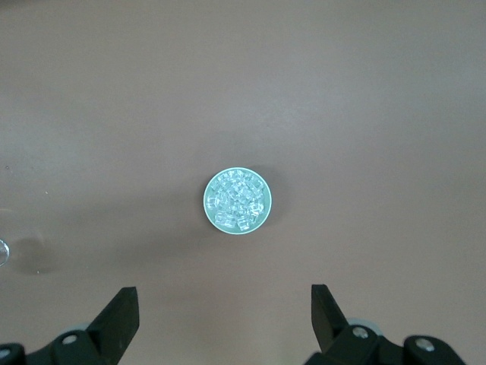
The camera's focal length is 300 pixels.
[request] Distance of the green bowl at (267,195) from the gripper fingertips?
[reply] 0.436 meters
